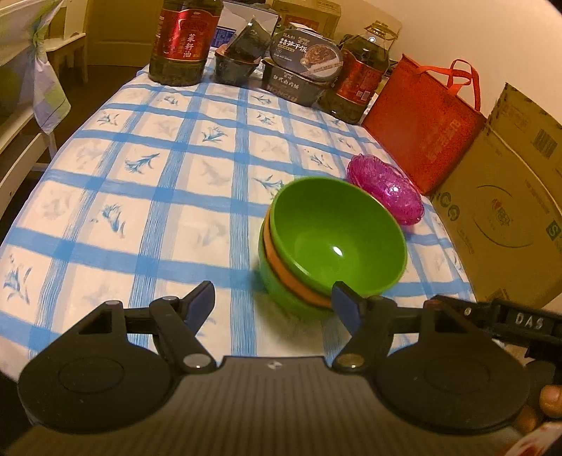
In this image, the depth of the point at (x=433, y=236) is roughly 500 mm.
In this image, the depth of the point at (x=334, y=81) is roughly 699 mm.
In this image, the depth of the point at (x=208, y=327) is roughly 257 mm.
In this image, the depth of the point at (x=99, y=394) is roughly 40 mm.
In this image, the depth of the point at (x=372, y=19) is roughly 1377 mm.
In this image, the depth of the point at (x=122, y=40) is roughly 1397 mm.
